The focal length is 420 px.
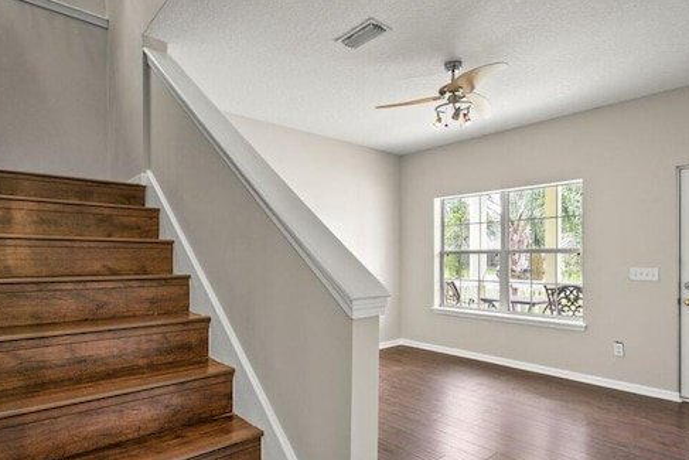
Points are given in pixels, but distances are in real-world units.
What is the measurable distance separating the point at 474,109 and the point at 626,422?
2.58m

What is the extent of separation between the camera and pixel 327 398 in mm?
1383

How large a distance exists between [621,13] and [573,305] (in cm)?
281

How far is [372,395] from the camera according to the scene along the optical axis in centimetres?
135

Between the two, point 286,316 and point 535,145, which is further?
point 535,145

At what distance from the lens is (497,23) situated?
8.79ft

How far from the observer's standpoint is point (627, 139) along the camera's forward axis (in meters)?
3.95

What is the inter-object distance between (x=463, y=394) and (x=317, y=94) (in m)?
2.96

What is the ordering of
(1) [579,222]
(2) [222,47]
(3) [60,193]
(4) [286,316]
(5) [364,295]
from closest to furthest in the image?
1. (5) [364,295]
2. (4) [286,316]
3. (3) [60,193]
4. (2) [222,47]
5. (1) [579,222]

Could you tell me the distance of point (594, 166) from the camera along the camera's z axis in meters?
4.13

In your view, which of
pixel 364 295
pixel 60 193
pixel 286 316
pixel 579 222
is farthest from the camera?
pixel 579 222

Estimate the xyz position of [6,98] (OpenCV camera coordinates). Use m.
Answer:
(-2.54, -0.98, 3.21)

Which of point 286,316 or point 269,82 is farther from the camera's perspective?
point 269,82

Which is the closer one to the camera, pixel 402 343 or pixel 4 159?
pixel 4 159

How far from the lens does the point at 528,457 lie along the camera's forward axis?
8.09 feet

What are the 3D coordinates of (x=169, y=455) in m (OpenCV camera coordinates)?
(-0.59, 0.75, 1.36)

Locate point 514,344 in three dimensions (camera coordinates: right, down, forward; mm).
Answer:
(1882, 1280, 4600)

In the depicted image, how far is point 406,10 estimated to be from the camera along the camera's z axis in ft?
8.41

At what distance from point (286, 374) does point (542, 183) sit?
12.7 feet

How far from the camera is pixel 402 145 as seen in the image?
18.0 ft

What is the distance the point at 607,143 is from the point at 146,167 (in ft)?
13.3

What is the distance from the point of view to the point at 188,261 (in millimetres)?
2211

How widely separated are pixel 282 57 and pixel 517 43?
1.65 meters
